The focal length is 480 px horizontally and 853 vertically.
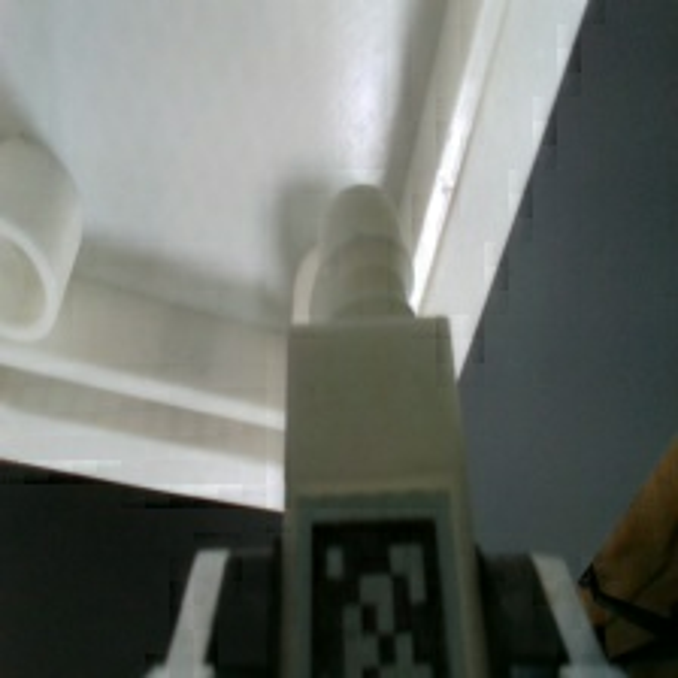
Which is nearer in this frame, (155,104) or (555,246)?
(155,104)

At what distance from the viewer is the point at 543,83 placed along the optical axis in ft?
0.466

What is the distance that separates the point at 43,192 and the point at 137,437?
6.4 cm

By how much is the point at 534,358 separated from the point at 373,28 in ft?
0.432

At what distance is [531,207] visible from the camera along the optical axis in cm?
19.9

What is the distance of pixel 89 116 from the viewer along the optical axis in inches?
6.81

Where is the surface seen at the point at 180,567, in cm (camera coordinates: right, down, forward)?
(-10.5, 8.4, 30.8)

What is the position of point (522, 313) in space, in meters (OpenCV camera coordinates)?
(0.084, -0.005, 0.225)

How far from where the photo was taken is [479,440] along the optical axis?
0.265 metres

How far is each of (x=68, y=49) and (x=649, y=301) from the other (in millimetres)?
249

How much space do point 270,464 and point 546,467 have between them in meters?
0.163

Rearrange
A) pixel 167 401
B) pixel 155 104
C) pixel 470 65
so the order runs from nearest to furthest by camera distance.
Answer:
pixel 470 65
pixel 155 104
pixel 167 401

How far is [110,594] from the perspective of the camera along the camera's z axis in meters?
0.318

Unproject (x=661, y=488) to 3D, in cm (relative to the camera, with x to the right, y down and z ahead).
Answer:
(112.8, 31.0, 170.3)

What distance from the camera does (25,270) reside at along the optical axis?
185 mm

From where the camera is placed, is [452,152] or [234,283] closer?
[452,152]

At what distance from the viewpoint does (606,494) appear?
0.290 metres

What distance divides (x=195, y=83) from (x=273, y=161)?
3.2 cm

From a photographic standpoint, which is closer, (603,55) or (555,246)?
(603,55)

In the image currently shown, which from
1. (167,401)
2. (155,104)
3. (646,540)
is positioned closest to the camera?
(155,104)

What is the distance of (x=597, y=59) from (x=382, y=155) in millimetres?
79

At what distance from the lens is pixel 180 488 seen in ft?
0.720

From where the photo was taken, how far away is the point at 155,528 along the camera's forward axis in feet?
0.947
